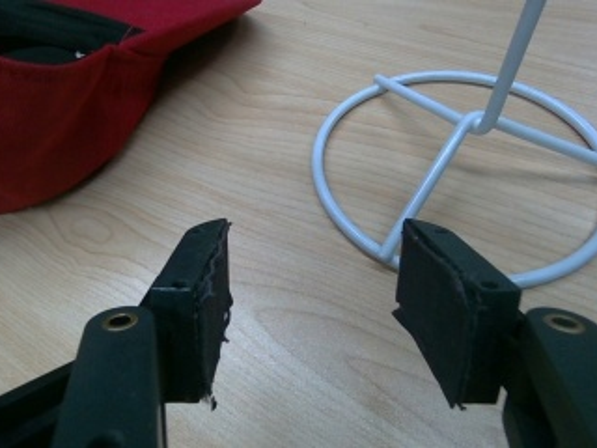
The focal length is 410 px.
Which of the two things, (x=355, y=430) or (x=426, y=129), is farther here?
(x=426, y=129)

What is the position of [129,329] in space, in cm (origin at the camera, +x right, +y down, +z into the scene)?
(-2.7, 1.7, 6.4)

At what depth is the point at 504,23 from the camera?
10.48 inches

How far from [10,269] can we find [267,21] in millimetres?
229

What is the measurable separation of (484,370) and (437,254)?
0.023 m

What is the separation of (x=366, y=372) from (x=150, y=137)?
0.169m

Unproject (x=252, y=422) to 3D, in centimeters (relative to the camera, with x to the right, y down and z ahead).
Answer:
(-1.6, 6.7, 13.7)

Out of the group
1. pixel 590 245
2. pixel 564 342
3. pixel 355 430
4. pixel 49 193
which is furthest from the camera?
pixel 49 193

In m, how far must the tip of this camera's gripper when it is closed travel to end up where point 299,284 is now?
0.057

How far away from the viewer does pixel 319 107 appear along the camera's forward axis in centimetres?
23.0

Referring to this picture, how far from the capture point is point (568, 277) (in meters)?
0.160

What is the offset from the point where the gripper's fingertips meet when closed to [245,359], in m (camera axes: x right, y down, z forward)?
(-0.023, 0.044, 0.037)

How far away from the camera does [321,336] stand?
0.153 m

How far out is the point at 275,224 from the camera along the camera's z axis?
0.605 feet

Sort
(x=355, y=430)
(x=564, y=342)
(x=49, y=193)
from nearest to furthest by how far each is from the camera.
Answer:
(x=564, y=342) → (x=355, y=430) → (x=49, y=193)

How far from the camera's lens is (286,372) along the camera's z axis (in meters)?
0.146

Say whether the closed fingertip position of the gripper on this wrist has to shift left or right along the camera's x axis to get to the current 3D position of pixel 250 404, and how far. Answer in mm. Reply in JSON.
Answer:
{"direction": "left", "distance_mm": 20}

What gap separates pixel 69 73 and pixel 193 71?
0.347 ft

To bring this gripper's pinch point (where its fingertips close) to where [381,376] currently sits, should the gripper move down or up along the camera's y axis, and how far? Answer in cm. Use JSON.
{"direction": "down", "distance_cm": 4.7}

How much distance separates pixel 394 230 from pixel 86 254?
0.137 m

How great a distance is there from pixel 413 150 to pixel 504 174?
43 mm

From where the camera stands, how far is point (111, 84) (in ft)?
0.630

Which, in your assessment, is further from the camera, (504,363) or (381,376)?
(381,376)

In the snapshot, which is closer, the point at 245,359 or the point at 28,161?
the point at 245,359

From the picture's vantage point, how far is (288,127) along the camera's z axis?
0.222 m

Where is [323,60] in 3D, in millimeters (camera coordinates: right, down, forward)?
(16, -103, 256)

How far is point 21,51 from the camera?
277mm
